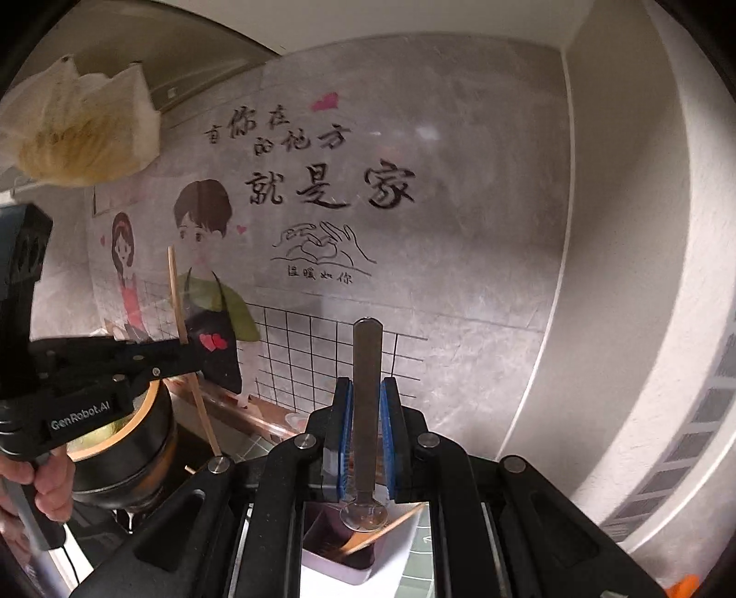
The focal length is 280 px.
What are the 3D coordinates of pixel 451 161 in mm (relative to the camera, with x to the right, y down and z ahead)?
(89, -159, 260)

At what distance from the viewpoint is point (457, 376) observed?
13.50 inches

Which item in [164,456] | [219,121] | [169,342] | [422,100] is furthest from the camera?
[219,121]

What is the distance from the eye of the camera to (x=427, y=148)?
263 mm

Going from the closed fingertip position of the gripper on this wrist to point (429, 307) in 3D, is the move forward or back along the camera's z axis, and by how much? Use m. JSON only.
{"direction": "forward", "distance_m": 0.196}

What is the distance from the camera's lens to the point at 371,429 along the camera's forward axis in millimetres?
118

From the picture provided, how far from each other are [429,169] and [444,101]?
8.4cm

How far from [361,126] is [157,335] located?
0.669 m

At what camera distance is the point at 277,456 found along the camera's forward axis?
2.79 inches

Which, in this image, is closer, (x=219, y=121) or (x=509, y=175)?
(x=509, y=175)

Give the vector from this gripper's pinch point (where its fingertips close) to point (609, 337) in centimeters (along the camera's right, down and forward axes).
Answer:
(17.1, -1.9, 1.6)

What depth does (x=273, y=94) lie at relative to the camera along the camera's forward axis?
0.287 meters

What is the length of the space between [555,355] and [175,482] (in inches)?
25.05

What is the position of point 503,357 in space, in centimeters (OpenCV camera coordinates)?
(16.5, 5.5, 31.4)

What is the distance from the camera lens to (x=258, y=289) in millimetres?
401

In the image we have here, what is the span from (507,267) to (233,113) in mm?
433

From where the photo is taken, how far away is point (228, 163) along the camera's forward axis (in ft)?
1.131

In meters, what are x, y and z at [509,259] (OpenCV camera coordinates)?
(0.153, -0.057, 0.275)

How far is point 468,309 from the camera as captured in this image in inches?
12.20

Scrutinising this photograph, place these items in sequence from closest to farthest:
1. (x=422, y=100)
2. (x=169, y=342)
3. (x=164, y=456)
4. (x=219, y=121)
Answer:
(x=169, y=342)
(x=422, y=100)
(x=164, y=456)
(x=219, y=121)

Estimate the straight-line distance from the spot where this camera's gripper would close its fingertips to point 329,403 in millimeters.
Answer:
328

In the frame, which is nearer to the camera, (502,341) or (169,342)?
(169,342)

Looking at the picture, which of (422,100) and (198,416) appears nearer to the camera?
(422,100)

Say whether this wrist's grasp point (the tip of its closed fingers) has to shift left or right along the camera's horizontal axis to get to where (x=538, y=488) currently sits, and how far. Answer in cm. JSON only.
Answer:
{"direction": "right", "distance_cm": 4.4}

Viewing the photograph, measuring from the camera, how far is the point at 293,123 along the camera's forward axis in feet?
0.970

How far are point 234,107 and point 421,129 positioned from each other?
0.286 m

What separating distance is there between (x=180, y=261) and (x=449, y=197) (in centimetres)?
47.8
